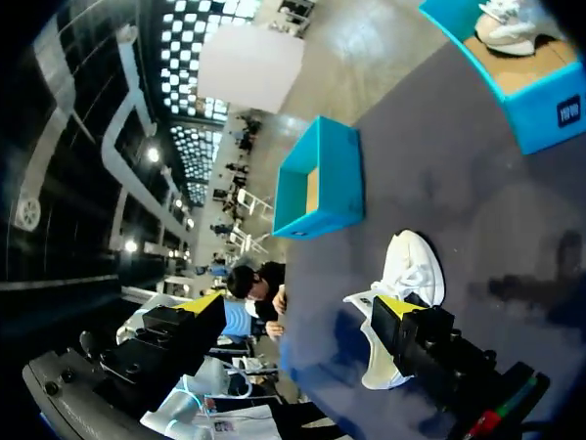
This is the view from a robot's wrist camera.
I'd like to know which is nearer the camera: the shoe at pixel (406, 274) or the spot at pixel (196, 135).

The shoe at pixel (406, 274) sits closer.

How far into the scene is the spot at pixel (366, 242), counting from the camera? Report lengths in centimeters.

It's roughly 49.1 cm from the lens.

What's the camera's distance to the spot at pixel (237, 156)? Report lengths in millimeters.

Close to 6485 mm.

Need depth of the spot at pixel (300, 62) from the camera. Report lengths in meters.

It's 3.891 m away.

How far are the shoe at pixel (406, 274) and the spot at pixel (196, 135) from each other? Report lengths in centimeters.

It comes to 746.7 cm.

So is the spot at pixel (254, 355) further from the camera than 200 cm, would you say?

Yes.

